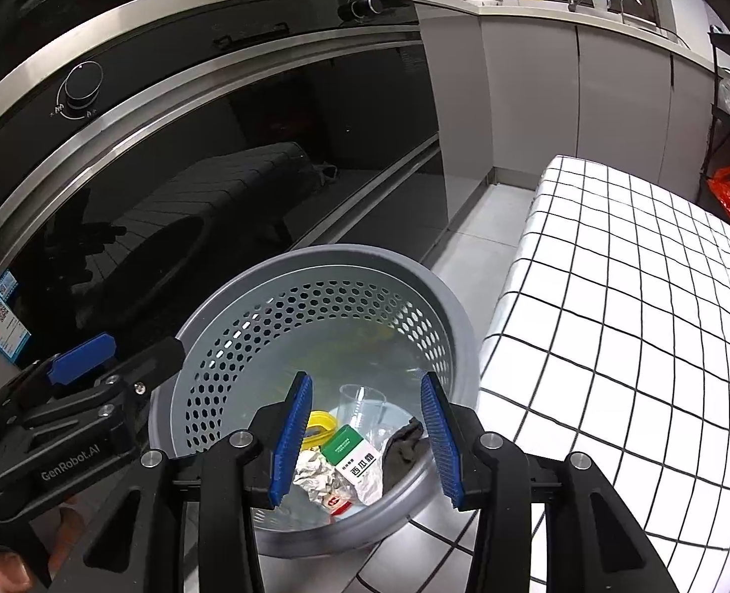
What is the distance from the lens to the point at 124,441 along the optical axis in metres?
0.069

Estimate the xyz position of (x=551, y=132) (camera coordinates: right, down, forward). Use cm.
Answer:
(69.6, -62.7, 87.4)

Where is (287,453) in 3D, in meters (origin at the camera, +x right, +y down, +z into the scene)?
(-0.022, 0.044, 0.076)

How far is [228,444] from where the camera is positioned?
7.0cm

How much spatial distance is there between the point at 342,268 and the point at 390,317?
2.74 inches

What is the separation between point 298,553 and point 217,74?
0.443 meters

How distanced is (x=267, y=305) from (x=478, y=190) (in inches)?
41.09

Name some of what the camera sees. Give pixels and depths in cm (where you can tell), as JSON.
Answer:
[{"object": "yellow lid", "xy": [320, 426], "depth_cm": 36.9}, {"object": "dark grey cloth", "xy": [402, 453], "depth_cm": 31.1}, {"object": "grey perforated trash basket", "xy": [454, 315], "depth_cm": 20.3}, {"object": "white checked cloth", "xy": [638, 296]}, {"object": "clear plastic cup", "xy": [362, 403]}]

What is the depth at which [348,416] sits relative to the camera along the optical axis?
1.328 feet

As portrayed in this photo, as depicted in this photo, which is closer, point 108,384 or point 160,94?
point 108,384

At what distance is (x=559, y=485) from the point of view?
5.8 centimetres

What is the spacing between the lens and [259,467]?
0.215ft

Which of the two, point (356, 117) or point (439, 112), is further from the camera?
point (439, 112)

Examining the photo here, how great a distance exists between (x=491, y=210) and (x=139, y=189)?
1.113 m

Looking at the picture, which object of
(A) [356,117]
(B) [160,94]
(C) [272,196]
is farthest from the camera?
(A) [356,117]

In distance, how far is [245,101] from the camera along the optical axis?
303mm

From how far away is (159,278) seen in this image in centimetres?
29.8

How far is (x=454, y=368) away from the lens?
180 millimetres
